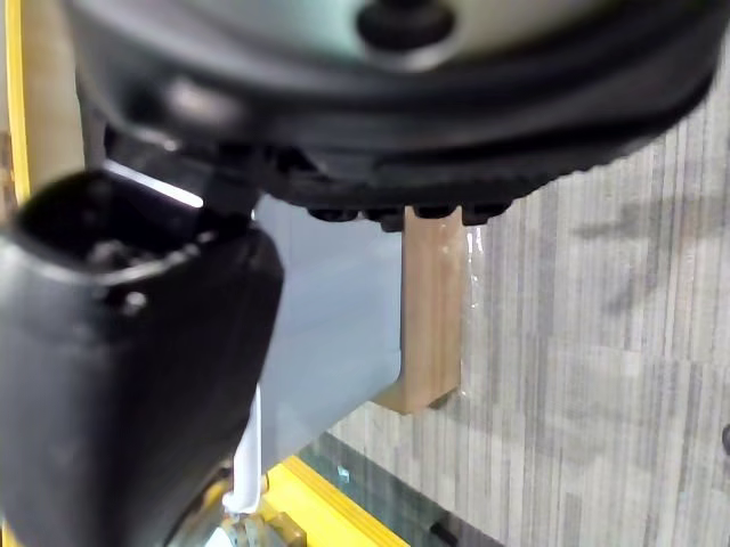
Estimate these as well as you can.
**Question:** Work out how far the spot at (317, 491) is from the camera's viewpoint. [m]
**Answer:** 0.871 m

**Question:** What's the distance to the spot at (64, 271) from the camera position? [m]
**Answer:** 0.039 m

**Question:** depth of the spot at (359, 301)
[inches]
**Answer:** 23.0 in

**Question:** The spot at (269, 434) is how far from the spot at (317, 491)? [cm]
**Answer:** 52.5 cm

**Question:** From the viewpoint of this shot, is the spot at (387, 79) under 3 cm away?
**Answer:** no

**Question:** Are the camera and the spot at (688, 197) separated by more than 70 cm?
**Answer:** no

